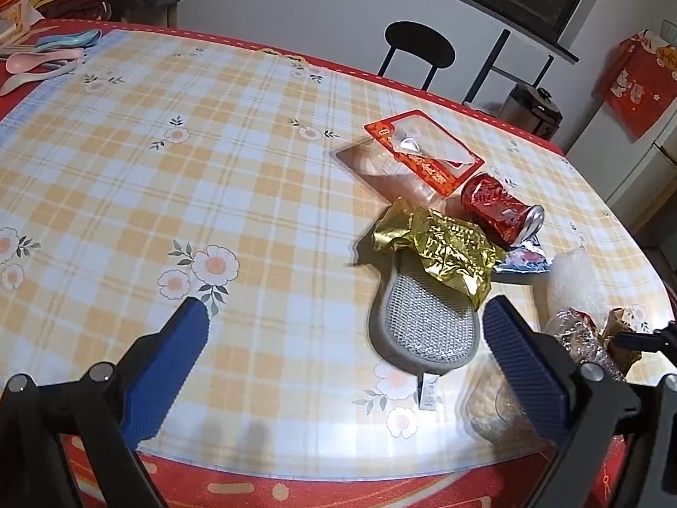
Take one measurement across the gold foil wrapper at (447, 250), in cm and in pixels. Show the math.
True span ≈ 12.3 cm
Endpoints: (382, 213), (490, 275)
Apparent span = √((490 - 382)² + (275 - 213)²) = 125 px
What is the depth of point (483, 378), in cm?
26.7
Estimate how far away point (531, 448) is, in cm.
22.3
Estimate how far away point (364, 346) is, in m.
0.260
